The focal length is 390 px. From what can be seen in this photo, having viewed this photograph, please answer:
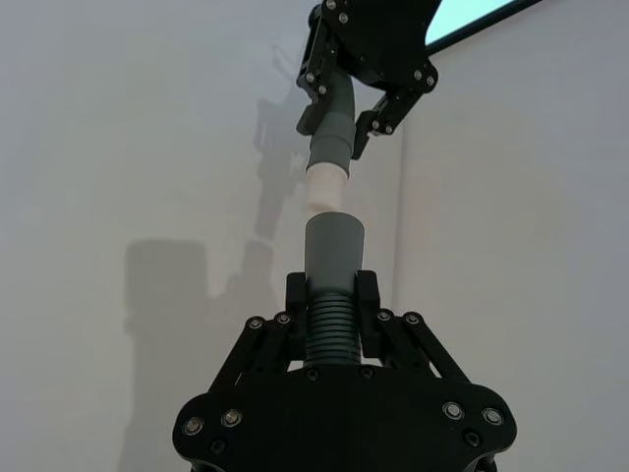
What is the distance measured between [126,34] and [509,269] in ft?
1.557

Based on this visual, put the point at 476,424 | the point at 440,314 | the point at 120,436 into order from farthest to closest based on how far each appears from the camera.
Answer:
the point at 440,314 > the point at 120,436 > the point at 476,424

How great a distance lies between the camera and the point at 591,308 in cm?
39.8

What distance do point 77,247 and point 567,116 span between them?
0.589m

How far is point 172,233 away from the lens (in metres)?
0.303

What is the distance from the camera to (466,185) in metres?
0.574

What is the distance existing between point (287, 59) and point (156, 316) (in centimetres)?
33.6

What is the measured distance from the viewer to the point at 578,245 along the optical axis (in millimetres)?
431

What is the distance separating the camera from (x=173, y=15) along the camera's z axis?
1.190 feet

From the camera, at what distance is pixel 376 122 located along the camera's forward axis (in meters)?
0.260

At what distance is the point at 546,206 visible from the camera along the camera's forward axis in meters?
0.477

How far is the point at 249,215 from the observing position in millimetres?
359

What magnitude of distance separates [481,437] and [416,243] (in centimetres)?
49.7

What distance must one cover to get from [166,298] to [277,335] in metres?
0.168

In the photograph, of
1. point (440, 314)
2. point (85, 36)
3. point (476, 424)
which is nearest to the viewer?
point (476, 424)

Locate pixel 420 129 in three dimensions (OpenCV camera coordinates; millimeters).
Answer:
(184, -189, 683)

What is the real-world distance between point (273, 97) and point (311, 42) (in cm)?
19.8

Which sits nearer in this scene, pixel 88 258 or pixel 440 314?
pixel 88 258

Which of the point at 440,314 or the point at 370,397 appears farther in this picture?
the point at 440,314

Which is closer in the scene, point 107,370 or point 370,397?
point 370,397

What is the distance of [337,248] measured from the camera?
17.8 centimetres

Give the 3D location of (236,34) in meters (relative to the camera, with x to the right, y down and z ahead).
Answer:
(-0.086, -0.217, 0.414)

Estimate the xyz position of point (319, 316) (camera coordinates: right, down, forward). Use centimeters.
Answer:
(0.1, 3.3, 16.1)
